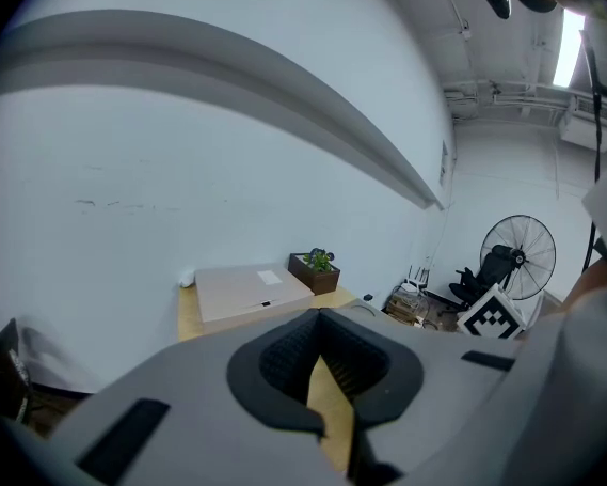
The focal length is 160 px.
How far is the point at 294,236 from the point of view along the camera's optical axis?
0.700 metres

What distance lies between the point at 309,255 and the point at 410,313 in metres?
1.482

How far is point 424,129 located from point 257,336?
5.106 feet

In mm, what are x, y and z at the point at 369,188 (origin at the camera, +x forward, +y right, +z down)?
(899, 403, -333)

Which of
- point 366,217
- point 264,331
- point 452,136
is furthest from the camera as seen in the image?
point 452,136

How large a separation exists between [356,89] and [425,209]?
182.6 cm

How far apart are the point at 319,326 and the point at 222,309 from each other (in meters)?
0.341

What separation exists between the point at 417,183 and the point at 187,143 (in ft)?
5.252

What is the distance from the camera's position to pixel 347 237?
910mm

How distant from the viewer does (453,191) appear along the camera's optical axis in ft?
6.476

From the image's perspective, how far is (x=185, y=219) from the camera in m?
0.441

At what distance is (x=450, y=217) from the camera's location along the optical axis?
2036 millimetres

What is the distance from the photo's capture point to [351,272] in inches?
41.34

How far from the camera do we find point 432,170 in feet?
3.820

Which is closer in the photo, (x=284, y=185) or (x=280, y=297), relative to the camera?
(x=280, y=297)

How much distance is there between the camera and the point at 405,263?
174.2 centimetres

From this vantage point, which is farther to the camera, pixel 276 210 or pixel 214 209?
pixel 276 210

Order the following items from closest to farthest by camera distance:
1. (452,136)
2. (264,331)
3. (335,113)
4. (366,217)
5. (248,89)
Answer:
1. (264,331)
2. (248,89)
3. (335,113)
4. (366,217)
5. (452,136)

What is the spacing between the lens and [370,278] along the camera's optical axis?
1256 mm

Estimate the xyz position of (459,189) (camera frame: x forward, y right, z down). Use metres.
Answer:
(1.903, 2.593, -0.866)

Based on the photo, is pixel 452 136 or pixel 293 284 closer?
pixel 293 284

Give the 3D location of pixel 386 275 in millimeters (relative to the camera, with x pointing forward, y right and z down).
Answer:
(1451, 812, 325)

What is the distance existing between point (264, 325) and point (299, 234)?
24.59 inches
